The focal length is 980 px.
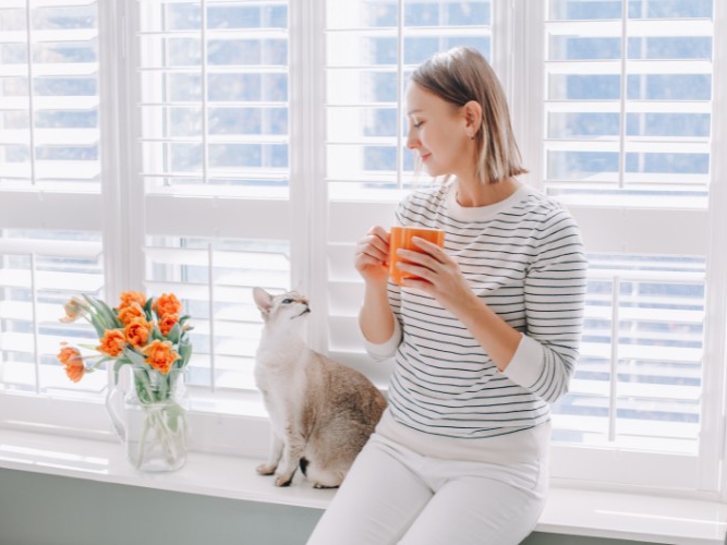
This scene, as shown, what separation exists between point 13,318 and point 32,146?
410 mm

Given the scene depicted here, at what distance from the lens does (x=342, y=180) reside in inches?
79.8

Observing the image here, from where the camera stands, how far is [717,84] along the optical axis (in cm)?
182

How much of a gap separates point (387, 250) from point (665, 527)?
723 mm

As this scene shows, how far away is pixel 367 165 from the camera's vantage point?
2.09m

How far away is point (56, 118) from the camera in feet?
7.44

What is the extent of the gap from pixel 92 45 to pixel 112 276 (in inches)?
20.8

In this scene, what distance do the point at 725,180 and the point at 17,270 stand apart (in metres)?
1.61

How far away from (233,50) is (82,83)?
39cm

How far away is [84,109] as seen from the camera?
219 cm

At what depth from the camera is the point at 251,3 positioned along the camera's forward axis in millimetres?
2105

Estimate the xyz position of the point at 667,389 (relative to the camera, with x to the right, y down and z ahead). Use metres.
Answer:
(0.59, 0.23, 1.90)

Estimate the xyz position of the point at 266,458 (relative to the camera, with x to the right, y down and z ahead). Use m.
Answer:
(-0.22, 0.41, 2.18)

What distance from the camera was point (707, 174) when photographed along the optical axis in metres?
1.85

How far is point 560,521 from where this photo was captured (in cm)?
181

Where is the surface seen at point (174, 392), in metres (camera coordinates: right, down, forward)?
(-0.40, 0.26, 2.07)

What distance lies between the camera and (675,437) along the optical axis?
6.21 feet

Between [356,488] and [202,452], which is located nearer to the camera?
[356,488]

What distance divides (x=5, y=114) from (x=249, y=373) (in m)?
0.87

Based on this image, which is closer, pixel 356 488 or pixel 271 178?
pixel 356 488
